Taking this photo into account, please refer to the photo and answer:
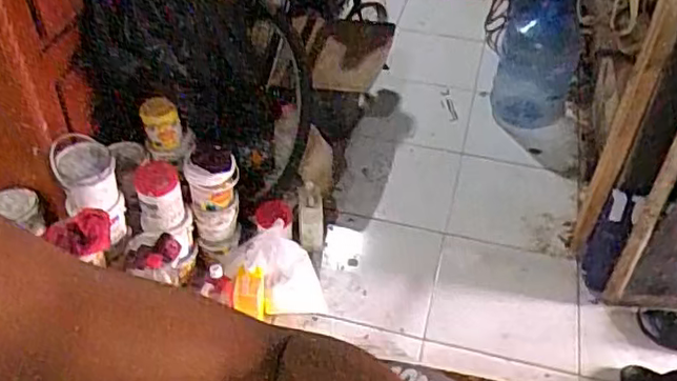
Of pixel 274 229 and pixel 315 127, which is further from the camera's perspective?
pixel 315 127

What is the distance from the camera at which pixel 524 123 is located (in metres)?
2.684

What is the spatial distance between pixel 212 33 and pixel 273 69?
0.223m

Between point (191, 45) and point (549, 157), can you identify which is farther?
point (549, 157)

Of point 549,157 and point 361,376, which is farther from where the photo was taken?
point 549,157

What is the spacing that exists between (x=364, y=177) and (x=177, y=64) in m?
0.787

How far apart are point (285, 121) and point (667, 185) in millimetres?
1137

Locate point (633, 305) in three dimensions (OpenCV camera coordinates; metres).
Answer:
(0.850, 0.332, 1.897)

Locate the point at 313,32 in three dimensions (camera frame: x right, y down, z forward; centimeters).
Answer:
(-8.9, -57.1, 237.7)

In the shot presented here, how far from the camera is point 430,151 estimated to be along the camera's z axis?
97.10 inches

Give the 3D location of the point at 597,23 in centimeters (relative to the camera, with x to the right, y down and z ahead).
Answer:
(87.1, -56.0, 221.2)

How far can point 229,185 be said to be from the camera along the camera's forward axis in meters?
1.826

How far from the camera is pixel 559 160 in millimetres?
2430

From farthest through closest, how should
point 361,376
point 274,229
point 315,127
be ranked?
point 315,127, point 274,229, point 361,376

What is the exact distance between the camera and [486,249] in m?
2.094

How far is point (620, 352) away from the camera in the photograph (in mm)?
1765

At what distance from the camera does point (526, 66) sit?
2.551 meters

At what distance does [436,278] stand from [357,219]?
0.334 metres

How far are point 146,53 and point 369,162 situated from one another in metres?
0.869

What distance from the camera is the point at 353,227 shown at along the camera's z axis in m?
2.218

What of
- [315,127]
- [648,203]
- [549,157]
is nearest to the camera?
[648,203]

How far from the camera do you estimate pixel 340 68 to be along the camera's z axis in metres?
2.367

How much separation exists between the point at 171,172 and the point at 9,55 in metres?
0.478
